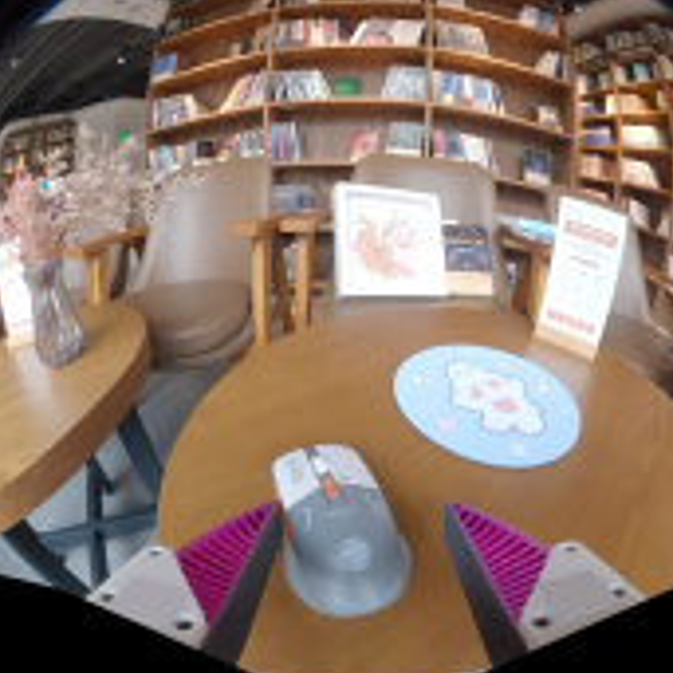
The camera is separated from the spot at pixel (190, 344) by 0.691 m.
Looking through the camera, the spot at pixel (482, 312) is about 0.523 m away.
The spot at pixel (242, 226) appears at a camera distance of 0.682 m.
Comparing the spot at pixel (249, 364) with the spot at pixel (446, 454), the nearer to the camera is the spot at pixel (446, 454).
